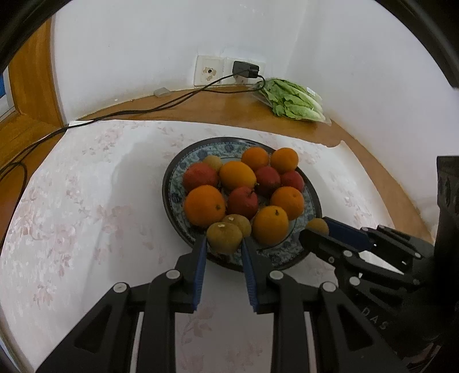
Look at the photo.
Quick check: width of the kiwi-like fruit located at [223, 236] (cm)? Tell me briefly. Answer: Just about 2.4 cm.
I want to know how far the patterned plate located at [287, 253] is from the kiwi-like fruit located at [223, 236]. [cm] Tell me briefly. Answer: Estimated: 7.4 cm.
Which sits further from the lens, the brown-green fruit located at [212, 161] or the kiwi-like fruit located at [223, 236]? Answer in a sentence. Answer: It's the brown-green fruit.
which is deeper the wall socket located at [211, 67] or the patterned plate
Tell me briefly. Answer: The wall socket, I'd say.
